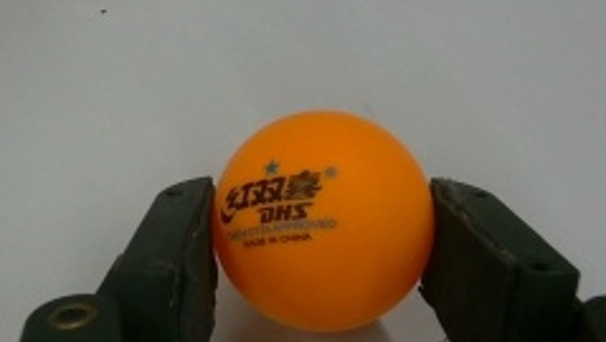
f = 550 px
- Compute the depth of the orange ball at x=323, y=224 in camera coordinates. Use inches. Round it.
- roughly 3 inches
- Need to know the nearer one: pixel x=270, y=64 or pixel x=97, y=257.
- pixel x=97, y=257
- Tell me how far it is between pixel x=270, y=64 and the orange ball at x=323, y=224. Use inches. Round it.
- roughly 4 inches
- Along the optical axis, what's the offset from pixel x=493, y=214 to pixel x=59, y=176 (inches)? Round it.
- roughly 2 inches
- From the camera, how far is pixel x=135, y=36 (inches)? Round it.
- roughly 6 inches
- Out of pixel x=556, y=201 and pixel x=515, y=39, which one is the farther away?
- pixel x=515, y=39
